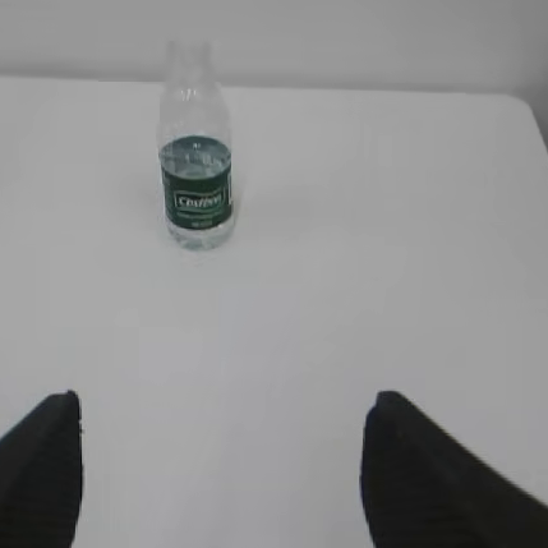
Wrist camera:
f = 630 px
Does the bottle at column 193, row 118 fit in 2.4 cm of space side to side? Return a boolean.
false
